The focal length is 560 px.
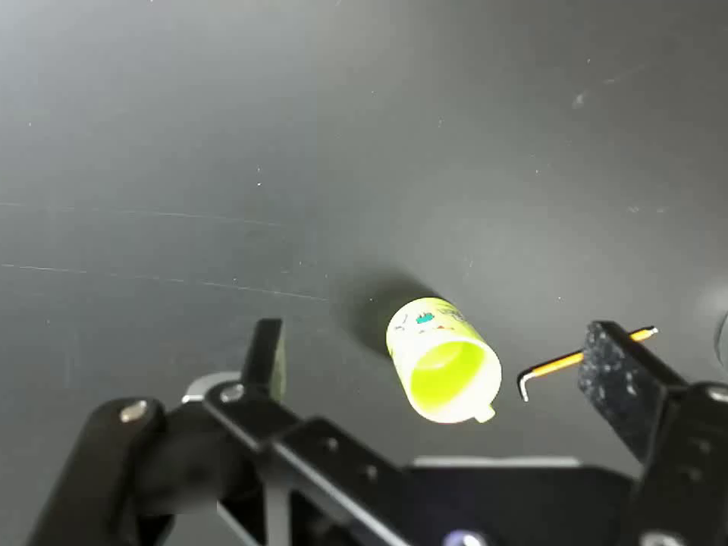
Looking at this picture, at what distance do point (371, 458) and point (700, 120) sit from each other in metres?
0.590

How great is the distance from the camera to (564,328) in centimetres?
61.2

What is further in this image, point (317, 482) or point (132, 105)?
point (132, 105)

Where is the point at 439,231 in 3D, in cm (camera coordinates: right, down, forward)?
(7.3, -4.1, 55.2)

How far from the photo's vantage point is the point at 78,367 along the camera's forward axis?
0.546 meters

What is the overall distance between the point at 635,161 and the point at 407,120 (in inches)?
9.06

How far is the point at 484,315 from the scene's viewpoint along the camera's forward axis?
0.592 meters

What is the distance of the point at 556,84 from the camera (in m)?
0.520

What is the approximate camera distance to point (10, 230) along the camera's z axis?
49.2 centimetres

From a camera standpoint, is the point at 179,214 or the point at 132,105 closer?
the point at 132,105

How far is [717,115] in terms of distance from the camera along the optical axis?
0.554 m

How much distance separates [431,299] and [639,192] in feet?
0.758

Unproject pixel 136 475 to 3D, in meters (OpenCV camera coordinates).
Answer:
(-0.039, 0.035, 0.094)

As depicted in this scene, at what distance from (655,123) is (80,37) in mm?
522

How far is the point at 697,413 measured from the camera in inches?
4.38

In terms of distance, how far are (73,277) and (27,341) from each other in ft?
0.280

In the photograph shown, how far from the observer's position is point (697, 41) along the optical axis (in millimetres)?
526

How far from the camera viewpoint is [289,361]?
0.578 meters

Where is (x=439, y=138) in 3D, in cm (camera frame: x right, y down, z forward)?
(6.9, -12.5, 52.1)

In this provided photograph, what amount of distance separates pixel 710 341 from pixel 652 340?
0.228ft

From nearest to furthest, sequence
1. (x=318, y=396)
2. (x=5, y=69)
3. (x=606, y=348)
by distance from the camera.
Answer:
(x=606, y=348) → (x=5, y=69) → (x=318, y=396)

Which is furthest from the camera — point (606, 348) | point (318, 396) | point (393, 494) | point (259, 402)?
point (318, 396)

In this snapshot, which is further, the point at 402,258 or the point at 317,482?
the point at 402,258
